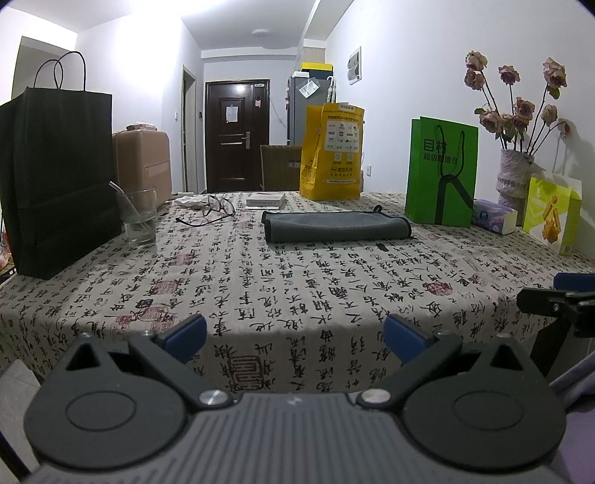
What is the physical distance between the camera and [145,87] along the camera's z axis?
2361 mm

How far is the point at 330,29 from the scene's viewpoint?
280.8 centimetres

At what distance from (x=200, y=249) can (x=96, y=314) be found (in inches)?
9.03

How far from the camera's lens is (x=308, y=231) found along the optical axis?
502mm

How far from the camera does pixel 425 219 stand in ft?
2.14

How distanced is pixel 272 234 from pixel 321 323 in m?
0.24

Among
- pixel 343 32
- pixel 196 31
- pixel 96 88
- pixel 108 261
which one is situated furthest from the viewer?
pixel 196 31

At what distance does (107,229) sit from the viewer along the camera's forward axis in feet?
1.61

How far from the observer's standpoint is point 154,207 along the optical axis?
1.616ft

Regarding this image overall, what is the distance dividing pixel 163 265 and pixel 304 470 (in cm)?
42.5

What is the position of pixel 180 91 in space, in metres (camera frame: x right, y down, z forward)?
(-1.545, -2.100, 3.048)

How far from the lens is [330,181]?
0.84 m

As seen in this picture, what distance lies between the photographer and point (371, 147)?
216.6 centimetres

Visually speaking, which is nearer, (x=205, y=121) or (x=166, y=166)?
(x=166, y=166)

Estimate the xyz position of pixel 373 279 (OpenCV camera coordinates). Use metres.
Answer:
(0.107, 0.043, 0.374)

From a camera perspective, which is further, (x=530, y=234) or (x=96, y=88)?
(x=96, y=88)

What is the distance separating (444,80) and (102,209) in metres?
1.52

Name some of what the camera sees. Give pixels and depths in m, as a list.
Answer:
- grey towel (337, 225): 0.534 m
- calligraphy-print tablecloth (298, 290): 0.343 m
